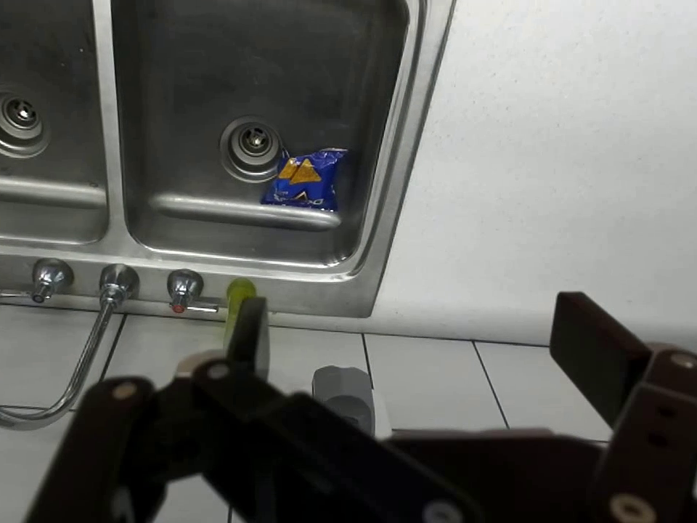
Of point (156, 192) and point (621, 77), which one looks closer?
point (621, 77)

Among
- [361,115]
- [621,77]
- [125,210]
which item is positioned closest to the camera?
[621,77]

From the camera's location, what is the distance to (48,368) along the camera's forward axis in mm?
747

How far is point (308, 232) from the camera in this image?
90.7 cm

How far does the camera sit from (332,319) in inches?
35.99

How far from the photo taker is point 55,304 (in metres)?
0.84

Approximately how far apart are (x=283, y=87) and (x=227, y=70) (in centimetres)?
8.7

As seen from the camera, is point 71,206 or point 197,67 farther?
point 71,206

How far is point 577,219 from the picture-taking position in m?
0.85

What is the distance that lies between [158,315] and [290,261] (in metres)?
0.24

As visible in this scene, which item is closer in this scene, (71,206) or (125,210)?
(125,210)

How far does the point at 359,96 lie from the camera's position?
814 mm

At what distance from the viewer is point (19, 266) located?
2.577 ft

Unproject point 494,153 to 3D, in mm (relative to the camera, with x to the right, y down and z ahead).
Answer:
(205, -153, 766)

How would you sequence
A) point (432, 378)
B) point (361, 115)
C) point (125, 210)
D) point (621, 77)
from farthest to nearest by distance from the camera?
point (432, 378), point (361, 115), point (125, 210), point (621, 77)

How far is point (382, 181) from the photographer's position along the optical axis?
77.9cm

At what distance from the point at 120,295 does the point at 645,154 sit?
0.80 meters

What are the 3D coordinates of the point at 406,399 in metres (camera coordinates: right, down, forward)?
(0.089, 0.214, 0.831)

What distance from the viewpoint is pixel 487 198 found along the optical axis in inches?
31.83

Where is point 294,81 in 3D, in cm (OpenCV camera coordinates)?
(-8.3, -27.5, 80.3)

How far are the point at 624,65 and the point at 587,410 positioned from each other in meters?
0.53

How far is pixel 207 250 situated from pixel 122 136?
218 millimetres

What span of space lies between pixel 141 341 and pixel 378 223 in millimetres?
419
